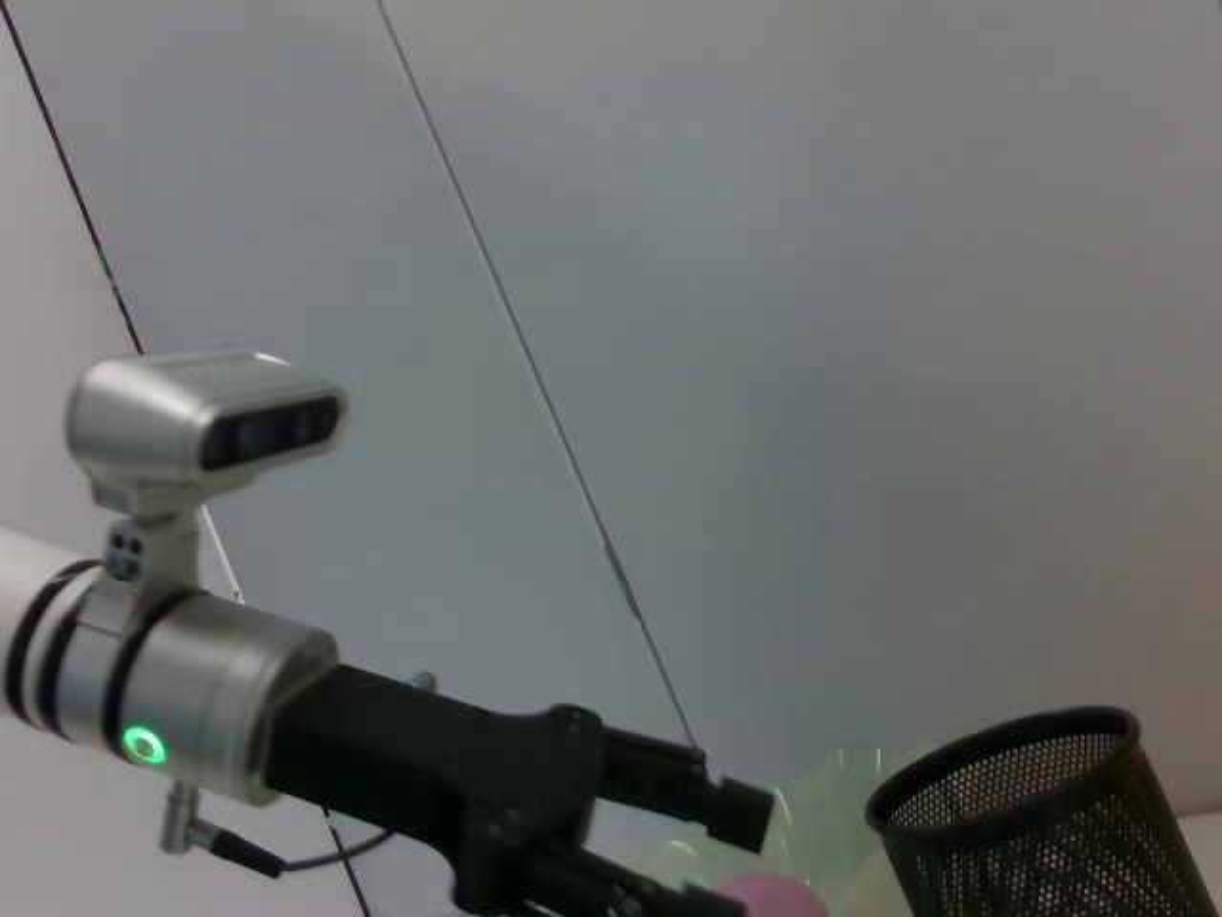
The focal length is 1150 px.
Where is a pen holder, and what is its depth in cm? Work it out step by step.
Pixel: (1032, 820)
Edge pixels: (865, 811), (1171, 811)
Apparent size = 1171 - 865 = 306 px
Physical size ~ 8.4 cm
Depth = focal length * physical size / apparent size = 1150 * 8.4 / 306 = 31.6 cm
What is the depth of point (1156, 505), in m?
0.49
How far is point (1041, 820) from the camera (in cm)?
30.3
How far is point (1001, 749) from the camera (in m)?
0.38
